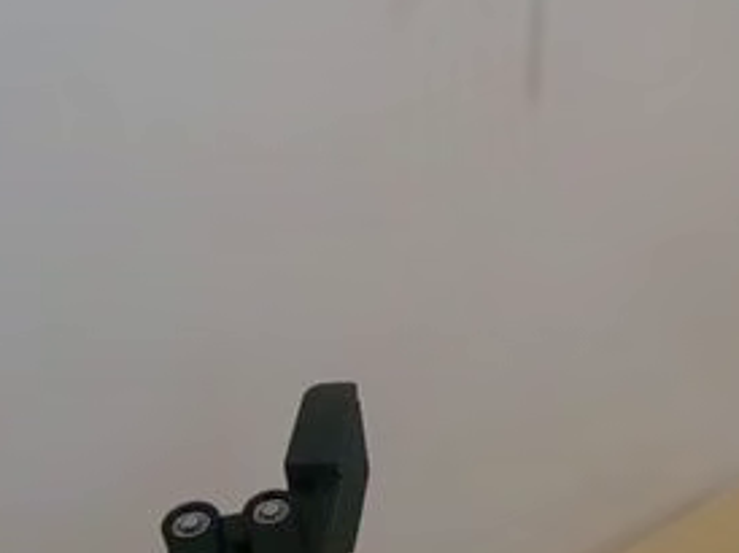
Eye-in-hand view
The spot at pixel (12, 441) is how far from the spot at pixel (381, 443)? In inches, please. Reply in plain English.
5.8 inches or so.
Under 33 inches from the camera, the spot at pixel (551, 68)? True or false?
true
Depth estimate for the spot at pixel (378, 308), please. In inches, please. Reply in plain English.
Roughly 16.6 inches from the viewpoint.
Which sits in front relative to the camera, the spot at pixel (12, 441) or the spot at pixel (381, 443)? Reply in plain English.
Closer: the spot at pixel (12, 441)
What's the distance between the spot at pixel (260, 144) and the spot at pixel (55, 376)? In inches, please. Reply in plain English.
approx 3.9 inches
